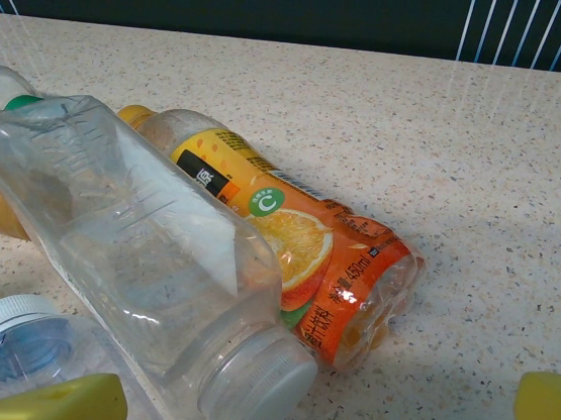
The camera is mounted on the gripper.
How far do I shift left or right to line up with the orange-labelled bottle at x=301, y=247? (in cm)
Left by 0.6 centimetres.

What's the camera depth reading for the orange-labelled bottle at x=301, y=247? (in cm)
15.1 centimetres.

